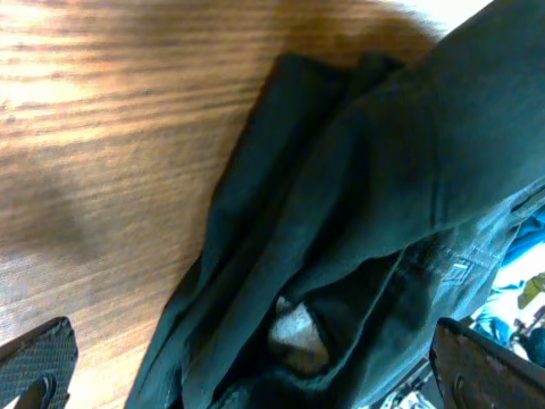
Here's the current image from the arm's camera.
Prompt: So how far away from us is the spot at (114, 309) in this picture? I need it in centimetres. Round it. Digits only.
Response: 12

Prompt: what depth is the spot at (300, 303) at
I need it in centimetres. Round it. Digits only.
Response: 14

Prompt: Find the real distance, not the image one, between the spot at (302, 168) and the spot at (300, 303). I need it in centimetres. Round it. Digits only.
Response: 5

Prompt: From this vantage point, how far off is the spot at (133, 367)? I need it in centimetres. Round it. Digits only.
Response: 15

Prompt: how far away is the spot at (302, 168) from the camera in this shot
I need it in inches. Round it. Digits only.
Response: 5

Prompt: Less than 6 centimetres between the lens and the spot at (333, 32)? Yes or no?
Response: no

